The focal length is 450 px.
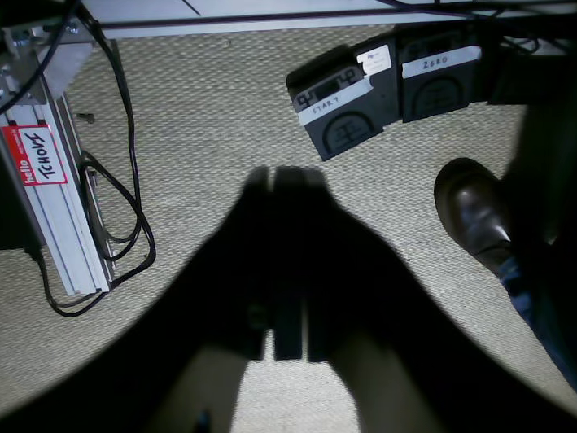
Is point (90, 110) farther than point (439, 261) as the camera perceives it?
No

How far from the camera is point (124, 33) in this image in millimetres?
484

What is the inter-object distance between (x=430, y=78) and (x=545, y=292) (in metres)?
0.349

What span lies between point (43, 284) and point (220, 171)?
14.16 inches

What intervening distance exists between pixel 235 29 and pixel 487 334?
2.675 feet

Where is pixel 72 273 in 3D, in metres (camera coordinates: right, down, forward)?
(-0.320, 0.084, 0.663)

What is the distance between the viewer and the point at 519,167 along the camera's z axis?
28.04 inches

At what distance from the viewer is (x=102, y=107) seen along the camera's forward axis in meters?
0.576

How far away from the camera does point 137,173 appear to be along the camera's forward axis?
25.00 inches

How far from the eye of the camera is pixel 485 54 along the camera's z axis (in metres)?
0.558

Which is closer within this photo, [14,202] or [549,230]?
[14,202]

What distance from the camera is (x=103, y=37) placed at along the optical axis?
48.9 centimetres

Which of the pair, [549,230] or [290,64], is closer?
[290,64]

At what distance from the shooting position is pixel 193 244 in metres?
0.722

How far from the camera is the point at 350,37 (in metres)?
0.572

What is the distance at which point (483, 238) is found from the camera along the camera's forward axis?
693 mm

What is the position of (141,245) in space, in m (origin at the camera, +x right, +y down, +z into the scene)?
(-0.231, 0.046, 0.705)

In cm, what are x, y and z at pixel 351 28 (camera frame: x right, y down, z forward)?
(7.9, -23.5, 56.1)

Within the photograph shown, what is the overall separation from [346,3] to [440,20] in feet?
0.405

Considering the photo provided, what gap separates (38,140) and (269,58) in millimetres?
301

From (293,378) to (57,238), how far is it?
539mm
